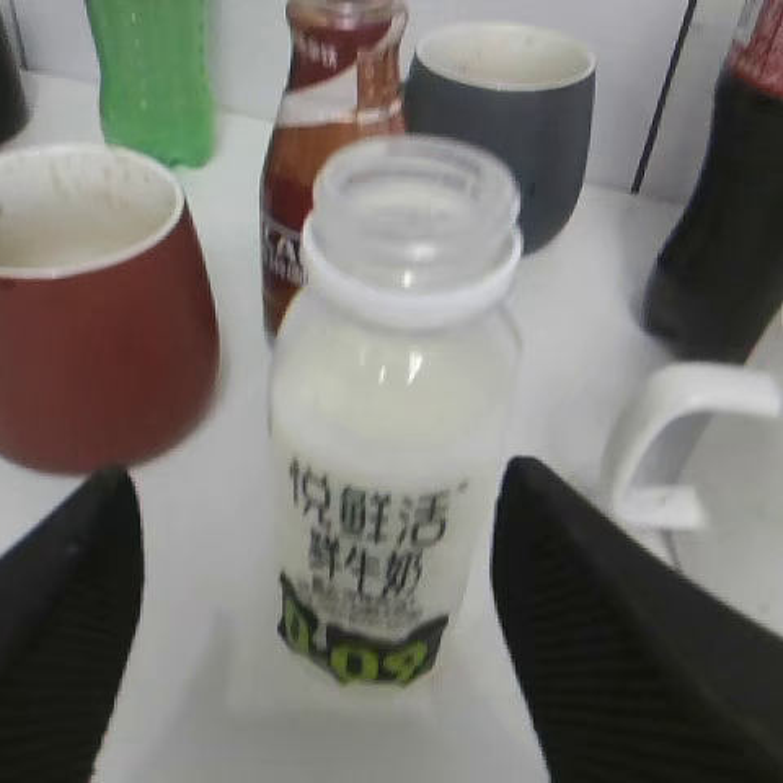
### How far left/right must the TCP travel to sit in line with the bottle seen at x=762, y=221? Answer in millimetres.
Right 152 mm

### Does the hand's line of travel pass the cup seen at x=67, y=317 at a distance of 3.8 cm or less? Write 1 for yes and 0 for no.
0

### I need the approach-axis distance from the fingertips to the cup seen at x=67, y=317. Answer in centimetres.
10.6 cm

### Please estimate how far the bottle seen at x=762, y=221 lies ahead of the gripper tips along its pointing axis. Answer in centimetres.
16.4 cm

